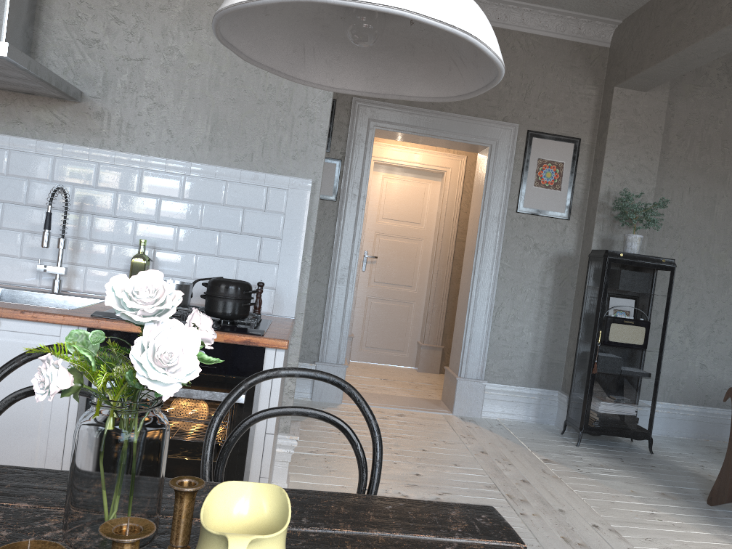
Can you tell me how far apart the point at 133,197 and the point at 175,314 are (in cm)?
81

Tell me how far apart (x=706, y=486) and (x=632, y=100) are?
2923 mm

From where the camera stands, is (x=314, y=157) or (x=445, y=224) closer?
(x=314, y=157)

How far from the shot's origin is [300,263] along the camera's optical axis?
3.07 metres

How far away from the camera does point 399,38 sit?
0.96m

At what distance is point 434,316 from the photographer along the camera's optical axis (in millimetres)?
7004

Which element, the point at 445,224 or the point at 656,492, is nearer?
the point at 656,492

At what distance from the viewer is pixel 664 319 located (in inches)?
184

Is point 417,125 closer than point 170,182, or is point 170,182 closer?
point 170,182

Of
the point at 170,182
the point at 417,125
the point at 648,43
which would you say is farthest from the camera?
the point at 417,125

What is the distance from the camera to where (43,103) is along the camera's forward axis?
2.99 meters

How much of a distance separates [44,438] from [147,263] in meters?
0.87

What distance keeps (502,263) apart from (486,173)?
0.74 meters

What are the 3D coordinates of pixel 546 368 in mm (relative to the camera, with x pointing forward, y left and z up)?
(5271, -1497, -780)

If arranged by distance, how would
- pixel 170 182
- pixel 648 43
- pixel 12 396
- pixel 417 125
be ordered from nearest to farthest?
pixel 12 396 → pixel 170 182 → pixel 648 43 → pixel 417 125

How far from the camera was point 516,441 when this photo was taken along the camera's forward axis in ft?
15.2

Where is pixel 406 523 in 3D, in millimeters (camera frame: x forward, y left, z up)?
(1164, -73, -451)

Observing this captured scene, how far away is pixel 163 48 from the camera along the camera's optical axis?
3023 mm

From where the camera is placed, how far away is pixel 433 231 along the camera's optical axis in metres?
7.14

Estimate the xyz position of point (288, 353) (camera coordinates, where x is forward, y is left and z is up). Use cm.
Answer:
(310, 37, -38)

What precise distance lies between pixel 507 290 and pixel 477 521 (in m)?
4.13

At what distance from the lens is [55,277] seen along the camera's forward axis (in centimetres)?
289

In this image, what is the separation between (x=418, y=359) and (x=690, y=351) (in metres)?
2.76
